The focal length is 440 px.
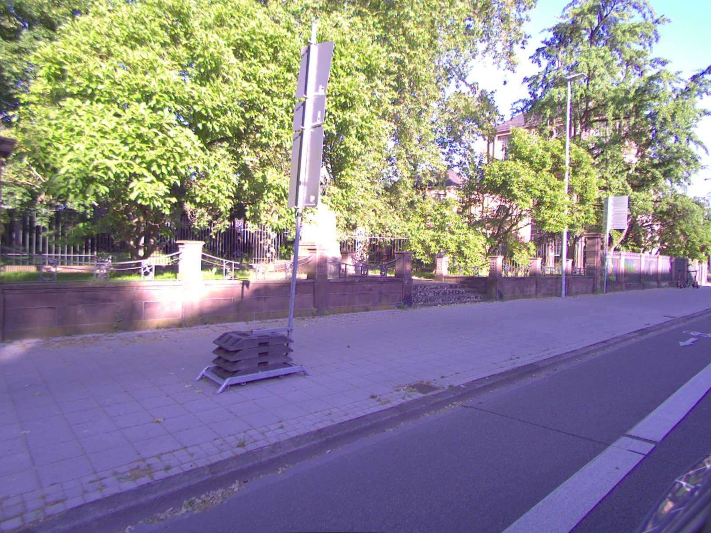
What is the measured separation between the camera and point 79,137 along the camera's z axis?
532 centimetres

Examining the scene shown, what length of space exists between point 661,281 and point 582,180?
1402 cm

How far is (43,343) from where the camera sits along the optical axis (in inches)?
231

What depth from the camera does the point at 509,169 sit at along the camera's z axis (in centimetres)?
1807

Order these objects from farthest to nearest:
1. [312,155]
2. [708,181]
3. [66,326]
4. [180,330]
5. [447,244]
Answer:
[708,181]
[447,244]
[180,330]
[66,326]
[312,155]

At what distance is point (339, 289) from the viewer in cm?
1024

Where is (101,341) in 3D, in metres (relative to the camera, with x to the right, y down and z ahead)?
(-3.63, 1.03, 6.15)

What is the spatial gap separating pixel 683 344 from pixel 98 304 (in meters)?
10.4

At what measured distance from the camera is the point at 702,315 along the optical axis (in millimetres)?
14540

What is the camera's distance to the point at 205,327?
7.56 metres

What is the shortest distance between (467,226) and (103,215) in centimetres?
1459

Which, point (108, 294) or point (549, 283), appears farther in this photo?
point (549, 283)

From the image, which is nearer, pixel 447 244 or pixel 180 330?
pixel 180 330

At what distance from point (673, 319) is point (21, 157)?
1470 cm

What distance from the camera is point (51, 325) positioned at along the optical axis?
6.33 metres

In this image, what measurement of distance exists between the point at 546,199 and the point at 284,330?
1354 centimetres

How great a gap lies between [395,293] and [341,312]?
1953mm

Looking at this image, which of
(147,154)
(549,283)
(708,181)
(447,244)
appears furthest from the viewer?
(708,181)

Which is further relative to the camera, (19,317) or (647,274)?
(647,274)

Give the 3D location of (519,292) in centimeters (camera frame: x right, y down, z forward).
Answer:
(588, 89, 1619)

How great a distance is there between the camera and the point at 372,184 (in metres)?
34.8

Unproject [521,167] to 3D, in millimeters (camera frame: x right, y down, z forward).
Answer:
(6671, -3837, 18052)

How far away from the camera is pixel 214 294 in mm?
8114
